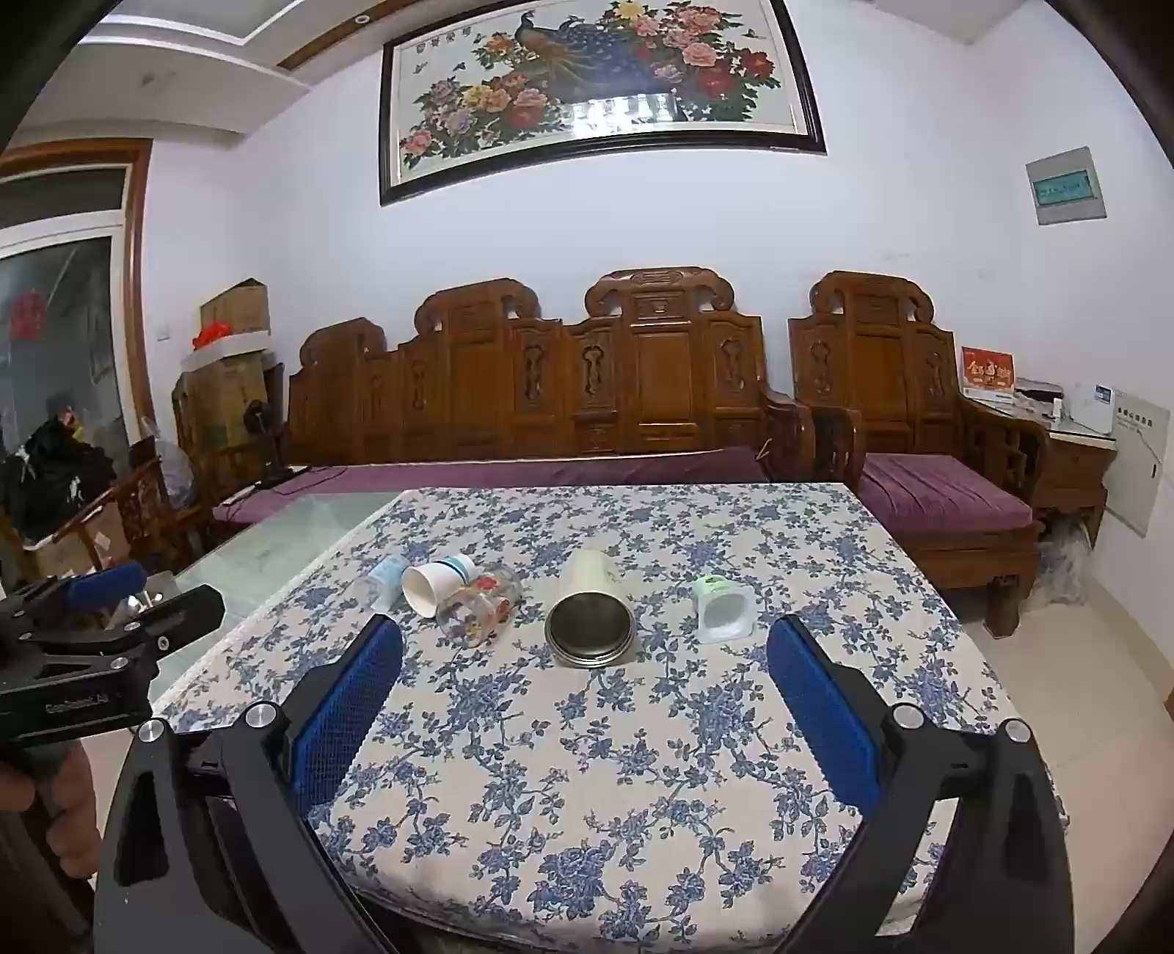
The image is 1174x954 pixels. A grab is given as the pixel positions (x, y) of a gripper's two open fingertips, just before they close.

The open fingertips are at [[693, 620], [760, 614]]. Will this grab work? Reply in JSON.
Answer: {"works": true}

